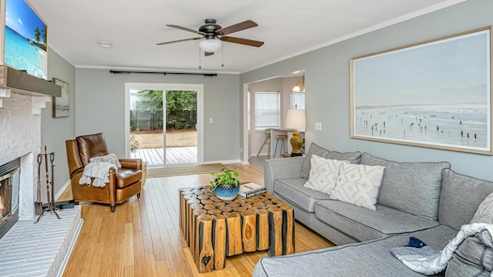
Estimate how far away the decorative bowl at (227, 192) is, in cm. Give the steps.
Opposite edges: (213, 192), (238, 192)
Actual size ≈ 25.7 cm
Apparent size = 238 - 213 = 25 px
Focal length ≈ 270 px
Distance = focal length × actual size / apparent size = 270 × 25.7 / 25 = 277.6 cm
